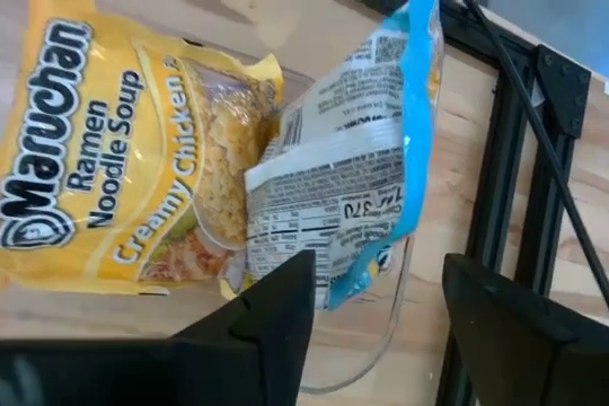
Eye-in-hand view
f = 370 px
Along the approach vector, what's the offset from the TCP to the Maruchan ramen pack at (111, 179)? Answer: Roughly 5.0 centimetres.
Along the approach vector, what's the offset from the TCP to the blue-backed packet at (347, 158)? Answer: Roughly 2.3 centimetres.
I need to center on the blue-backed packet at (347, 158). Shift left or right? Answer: Left.
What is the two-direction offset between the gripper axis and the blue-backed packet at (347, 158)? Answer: 1.0 centimetres to the left, 2.7 centimetres up.
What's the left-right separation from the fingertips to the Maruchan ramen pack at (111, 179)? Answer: 10.9 centimetres to the left.
